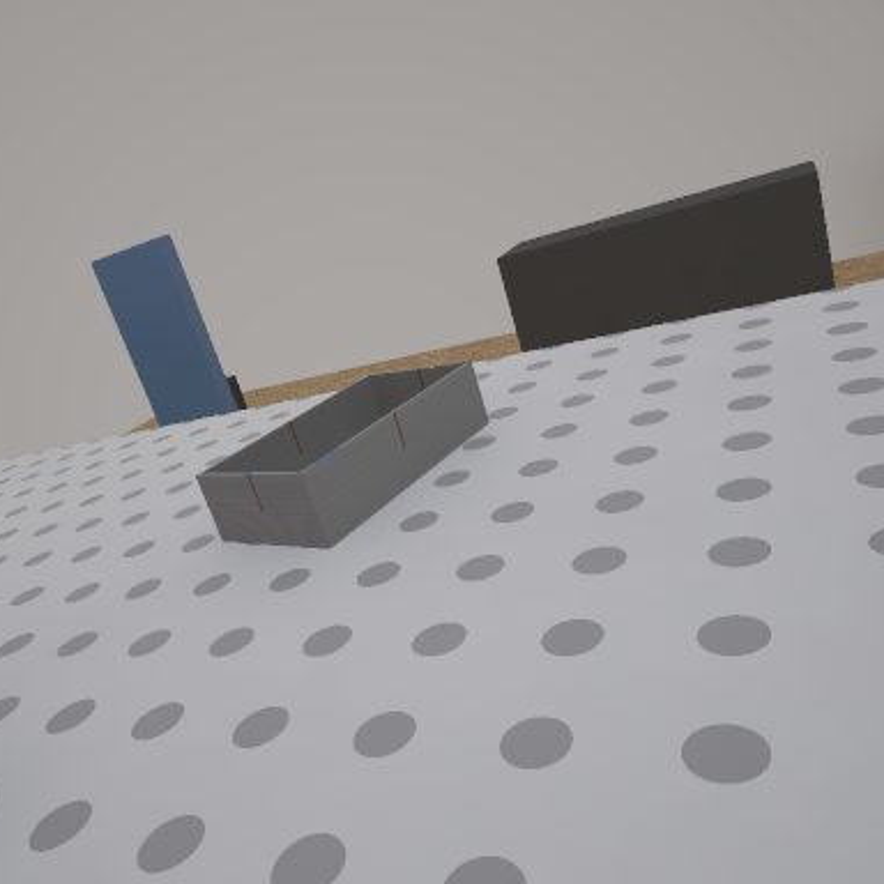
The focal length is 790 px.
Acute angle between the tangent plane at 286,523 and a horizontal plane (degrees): 90 deg
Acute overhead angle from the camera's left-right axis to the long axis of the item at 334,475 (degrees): 56 deg
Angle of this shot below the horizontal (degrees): 18 deg
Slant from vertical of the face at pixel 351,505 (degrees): 0 deg
